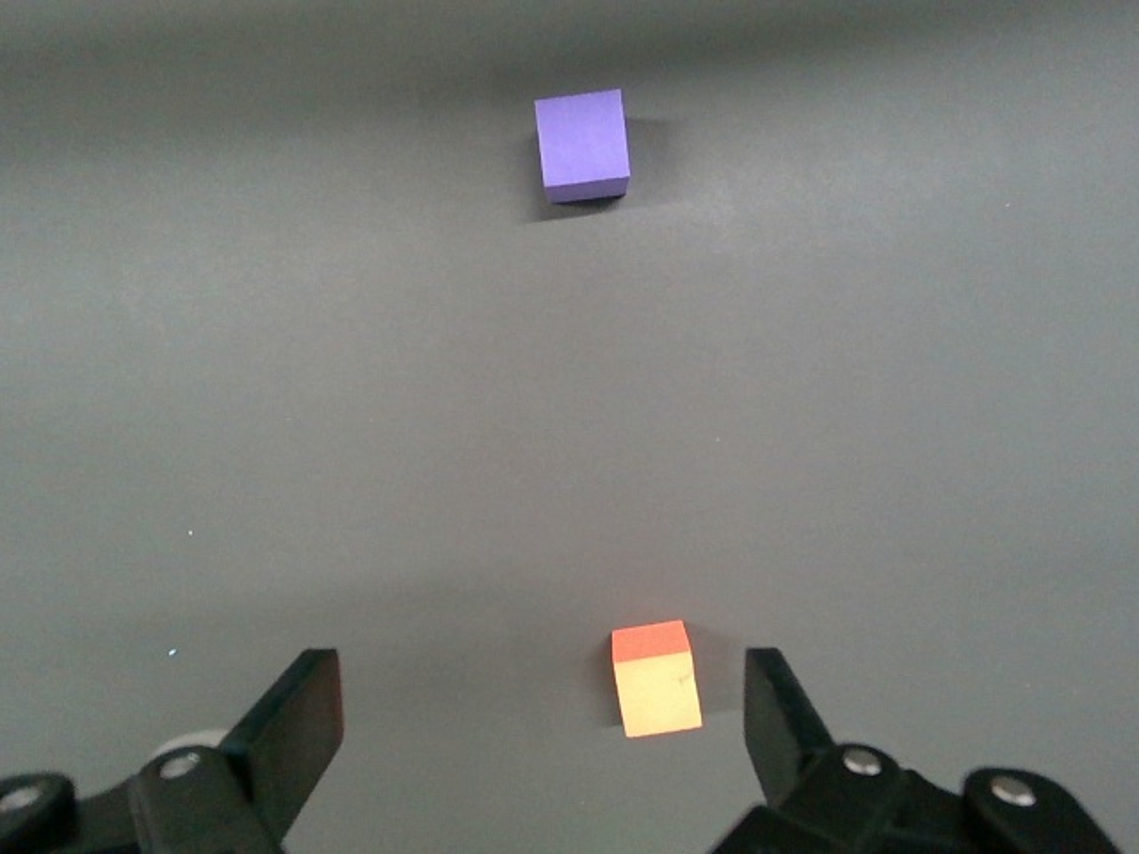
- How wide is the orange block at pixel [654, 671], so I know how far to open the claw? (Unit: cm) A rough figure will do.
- roughly 6 cm
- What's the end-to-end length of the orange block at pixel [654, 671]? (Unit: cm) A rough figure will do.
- roughly 8 cm
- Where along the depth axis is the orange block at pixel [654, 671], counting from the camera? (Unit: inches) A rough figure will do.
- roughly 21 in
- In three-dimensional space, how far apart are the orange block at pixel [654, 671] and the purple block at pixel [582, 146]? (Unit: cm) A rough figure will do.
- roughly 39 cm
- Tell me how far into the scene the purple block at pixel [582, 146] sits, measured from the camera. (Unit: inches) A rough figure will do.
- roughly 19 in
